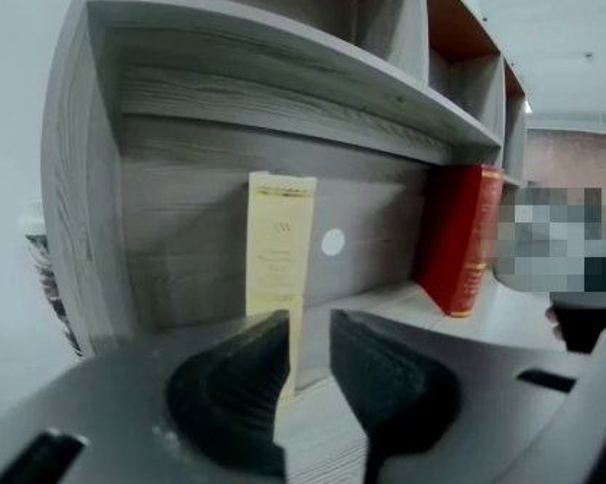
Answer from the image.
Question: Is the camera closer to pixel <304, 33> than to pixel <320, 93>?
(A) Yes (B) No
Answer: A

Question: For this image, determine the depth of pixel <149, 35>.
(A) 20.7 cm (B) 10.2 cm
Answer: B

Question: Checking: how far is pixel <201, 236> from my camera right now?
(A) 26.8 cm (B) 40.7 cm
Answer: A

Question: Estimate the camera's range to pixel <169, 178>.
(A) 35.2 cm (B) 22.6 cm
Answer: B

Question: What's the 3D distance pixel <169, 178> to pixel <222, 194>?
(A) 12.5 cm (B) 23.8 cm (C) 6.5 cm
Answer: C

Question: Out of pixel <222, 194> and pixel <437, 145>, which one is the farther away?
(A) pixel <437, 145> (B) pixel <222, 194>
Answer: A

